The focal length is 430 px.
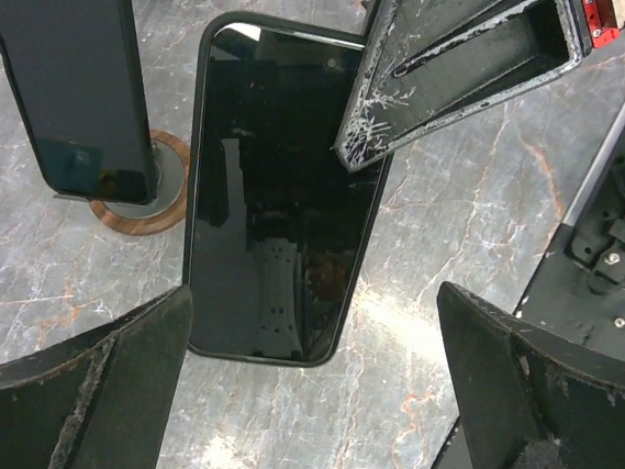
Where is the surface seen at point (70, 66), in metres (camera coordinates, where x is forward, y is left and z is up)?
(0.241, 0.134, 0.093)

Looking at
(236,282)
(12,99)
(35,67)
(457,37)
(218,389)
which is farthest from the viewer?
(12,99)

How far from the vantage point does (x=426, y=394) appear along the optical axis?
33.5 centimetres

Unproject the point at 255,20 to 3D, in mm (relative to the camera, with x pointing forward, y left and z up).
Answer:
(141, 19, 70)

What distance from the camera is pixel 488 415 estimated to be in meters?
0.105

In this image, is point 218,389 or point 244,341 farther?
point 218,389

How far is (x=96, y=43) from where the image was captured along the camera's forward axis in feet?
0.761

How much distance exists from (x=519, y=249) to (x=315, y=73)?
0.293m

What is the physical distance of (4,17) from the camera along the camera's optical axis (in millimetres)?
228

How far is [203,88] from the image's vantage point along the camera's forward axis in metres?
0.151

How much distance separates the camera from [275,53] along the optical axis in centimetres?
14.5

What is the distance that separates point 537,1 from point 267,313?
0.497ft

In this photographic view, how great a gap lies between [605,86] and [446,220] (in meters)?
0.223

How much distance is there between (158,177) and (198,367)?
6.13 inches

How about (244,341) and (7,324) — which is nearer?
(244,341)

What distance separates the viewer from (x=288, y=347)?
0.204 m

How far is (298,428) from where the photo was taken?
32.3cm

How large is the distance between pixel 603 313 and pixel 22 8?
456 mm

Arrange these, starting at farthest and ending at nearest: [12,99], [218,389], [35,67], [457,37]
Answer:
[12,99] → [218,389] → [35,67] → [457,37]

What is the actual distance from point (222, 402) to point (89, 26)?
0.855 ft

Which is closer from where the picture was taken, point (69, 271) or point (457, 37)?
point (457, 37)

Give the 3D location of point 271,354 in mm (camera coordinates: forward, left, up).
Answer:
(206, 19, -57)

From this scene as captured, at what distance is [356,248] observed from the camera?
0.594ft
